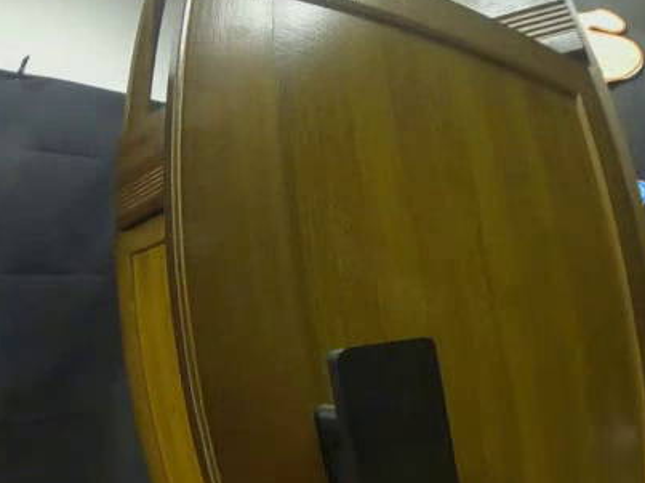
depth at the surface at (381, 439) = 0.107 m.
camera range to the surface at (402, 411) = 0.110 m.
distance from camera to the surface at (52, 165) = 1.440 m.
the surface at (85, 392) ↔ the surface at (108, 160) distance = 0.811 m.
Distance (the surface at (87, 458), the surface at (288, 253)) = 1.360 m.
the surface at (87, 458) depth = 1.174 m.
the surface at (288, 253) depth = 0.156 m.
